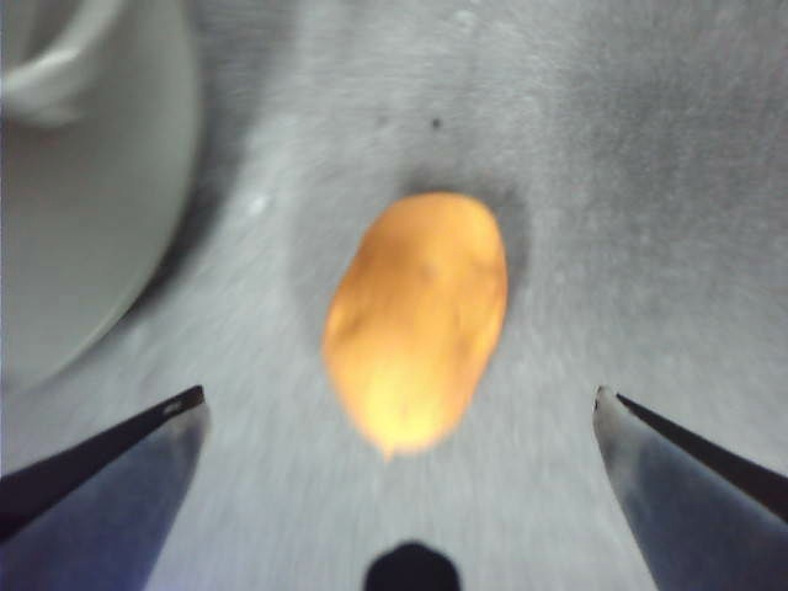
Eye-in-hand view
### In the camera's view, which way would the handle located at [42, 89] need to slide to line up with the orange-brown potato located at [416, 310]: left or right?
Right.

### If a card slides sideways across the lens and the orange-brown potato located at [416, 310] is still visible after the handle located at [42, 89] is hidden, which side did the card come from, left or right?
Left.

